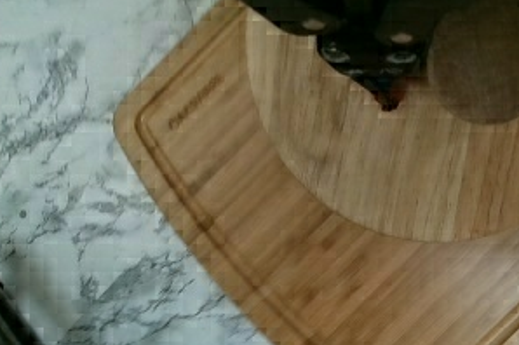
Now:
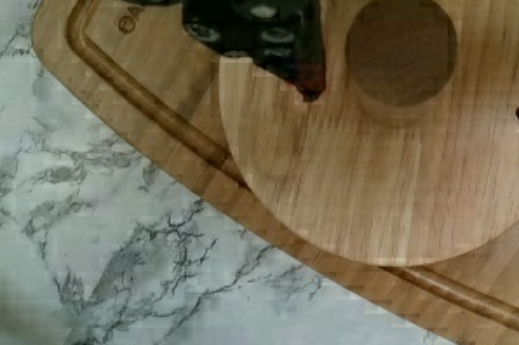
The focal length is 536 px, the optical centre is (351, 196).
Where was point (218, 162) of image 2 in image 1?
[206, 227]
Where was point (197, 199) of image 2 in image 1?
[186, 248]
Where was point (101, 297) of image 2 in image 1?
[107, 298]
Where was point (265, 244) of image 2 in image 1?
[223, 293]
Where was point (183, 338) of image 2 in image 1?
[151, 344]
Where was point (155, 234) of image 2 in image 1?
[155, 265]
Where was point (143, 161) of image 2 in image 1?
[160, 213]
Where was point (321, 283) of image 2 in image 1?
[255, 332]
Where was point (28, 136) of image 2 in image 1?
[95, 176]
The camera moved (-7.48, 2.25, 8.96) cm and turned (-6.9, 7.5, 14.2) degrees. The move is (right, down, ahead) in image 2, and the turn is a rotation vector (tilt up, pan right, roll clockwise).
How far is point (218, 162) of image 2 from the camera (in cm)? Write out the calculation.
Match in image 1: (206, 227)
Lens distortion: small
Without the rotation = (206, 227) rotated by (6.9, -7.5, -14.2) degrees = (134, 208)
Disparity in x = 134 - 218 = -84 px
Pixels from centre = 134 - 351 = -217 px
Depth = (focal length × move right - pixels from centre × move ahead) / disparity = (536 × (-7.48) - (-217) × 8.96) / (-84) = (-4009.28 - (-1944.32)) / (-84) = -2064.96 / (-84) = 24.6 cm
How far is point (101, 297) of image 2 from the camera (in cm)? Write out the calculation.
Match in image 1: (107, 298)
Lens distortion: small
Without the rotation = (107, 298) rotated by (6.9, -7.5, -14.2) degrees = (51, 305)
Disparity in x = 51 - 101 = -50 px
Pixels from centre = 51 - 351 = -300 px
Depth = (focal length × move right - pixels from centre × move ahead) / disparity = (536 × (-7.48) - (-300) × 8.96) / (-50) = (-4009.28 - (-2688)) / (-50) = -1321.28 / (-50) = 26.4 cm
